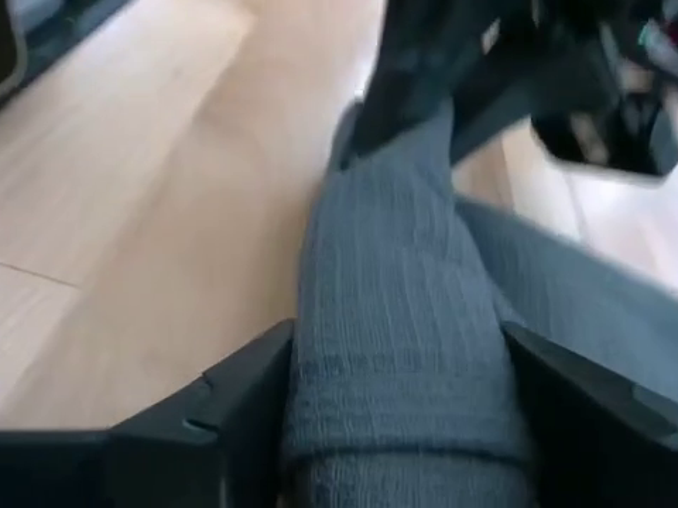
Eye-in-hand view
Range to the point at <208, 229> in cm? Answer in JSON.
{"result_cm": 14.5}
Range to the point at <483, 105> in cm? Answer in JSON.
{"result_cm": 15.4}
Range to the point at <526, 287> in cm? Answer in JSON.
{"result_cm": 17.4}
